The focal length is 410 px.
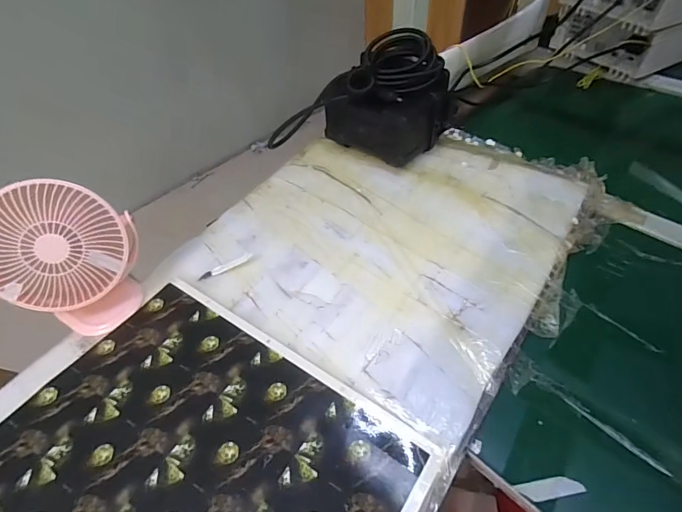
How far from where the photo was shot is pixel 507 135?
101.6 centimetres

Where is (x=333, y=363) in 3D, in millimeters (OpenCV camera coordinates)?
(-8, 116, 445)

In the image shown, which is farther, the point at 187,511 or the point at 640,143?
the point at 640,143

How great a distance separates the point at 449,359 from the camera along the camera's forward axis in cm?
44.2

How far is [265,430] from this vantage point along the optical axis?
1.320ft

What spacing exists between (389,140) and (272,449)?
43.9cm

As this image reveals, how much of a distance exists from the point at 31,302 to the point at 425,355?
1.456ft

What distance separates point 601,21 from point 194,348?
0.927 metres

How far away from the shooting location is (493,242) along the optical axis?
21.36 inches

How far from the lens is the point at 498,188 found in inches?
24.16

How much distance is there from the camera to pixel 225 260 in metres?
0.556

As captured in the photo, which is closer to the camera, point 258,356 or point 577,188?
point 258,356

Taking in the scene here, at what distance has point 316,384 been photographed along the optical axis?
1.415 ft

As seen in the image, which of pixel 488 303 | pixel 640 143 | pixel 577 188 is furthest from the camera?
pixel 640 143

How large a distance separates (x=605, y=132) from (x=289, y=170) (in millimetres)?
707

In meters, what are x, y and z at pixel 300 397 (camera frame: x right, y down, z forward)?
(-0.042, 0.145, 0.422)

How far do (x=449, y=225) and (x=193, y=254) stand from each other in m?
0.355

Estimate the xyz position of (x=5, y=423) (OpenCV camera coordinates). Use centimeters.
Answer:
(-34.6, 17.3, 41.4)

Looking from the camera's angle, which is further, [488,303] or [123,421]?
[488,303]

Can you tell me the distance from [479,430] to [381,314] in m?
0.155

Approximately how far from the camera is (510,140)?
3.342 ft

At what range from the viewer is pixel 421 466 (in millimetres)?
376

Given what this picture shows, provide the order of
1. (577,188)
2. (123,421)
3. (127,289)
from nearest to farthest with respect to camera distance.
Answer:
(123,421) → (127,289) → (577,188)
